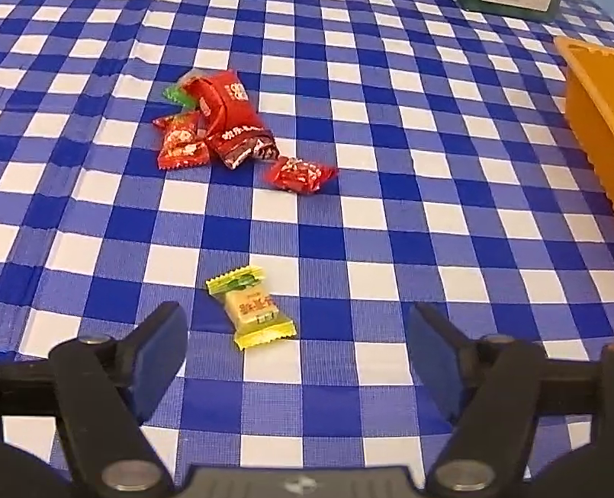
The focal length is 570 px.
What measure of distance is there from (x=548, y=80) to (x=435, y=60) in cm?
12.4

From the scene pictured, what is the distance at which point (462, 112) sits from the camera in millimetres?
450

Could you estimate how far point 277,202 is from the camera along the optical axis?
1.149 feet

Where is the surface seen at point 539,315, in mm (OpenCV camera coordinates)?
(138, 42, 318)

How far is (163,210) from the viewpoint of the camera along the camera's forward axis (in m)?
0.331

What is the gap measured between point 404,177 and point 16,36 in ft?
1.158

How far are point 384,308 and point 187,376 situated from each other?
11.2cm

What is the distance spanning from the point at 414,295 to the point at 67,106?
274mm

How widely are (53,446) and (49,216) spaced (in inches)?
5.69

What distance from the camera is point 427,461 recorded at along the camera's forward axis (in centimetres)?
25.1

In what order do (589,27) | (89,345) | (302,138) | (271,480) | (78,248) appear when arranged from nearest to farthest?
1. (271,480)
2. (89,345)
3. (78,248)
4. (302,138)
5. (589,27)

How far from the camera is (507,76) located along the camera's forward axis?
50.3cm

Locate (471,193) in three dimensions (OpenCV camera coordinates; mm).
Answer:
(114, -37, 382)

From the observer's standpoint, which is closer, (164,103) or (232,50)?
(164,103)

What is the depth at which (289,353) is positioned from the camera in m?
0.281

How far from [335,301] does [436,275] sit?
66 mm

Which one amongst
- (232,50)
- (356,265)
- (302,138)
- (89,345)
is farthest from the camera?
(232,50)

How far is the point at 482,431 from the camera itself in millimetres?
73

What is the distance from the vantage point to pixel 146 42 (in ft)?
1.470

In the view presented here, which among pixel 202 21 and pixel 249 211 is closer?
pixel 249 211

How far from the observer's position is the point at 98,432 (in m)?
0.071

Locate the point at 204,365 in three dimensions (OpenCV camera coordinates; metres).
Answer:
(-0.049, 0.057, 0.269)

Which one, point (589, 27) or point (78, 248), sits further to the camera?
point (589, 27)
